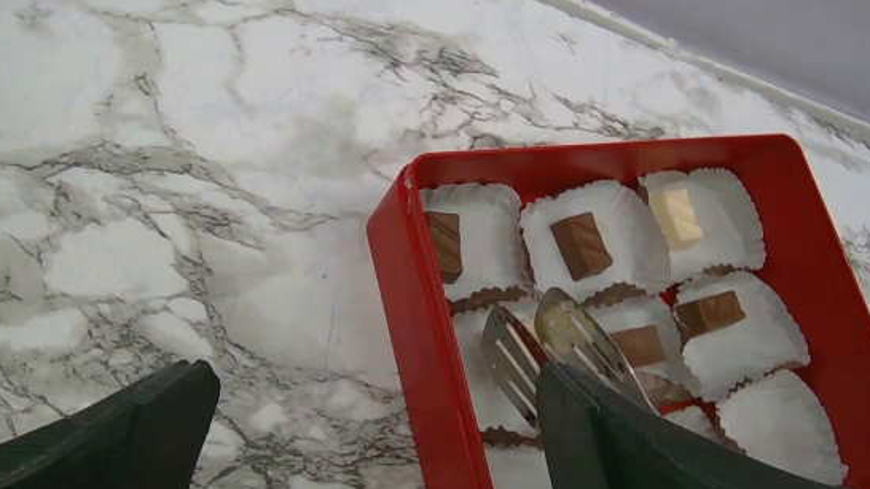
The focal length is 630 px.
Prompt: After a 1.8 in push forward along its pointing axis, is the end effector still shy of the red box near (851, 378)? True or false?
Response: True.

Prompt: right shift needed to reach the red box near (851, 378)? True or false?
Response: True.

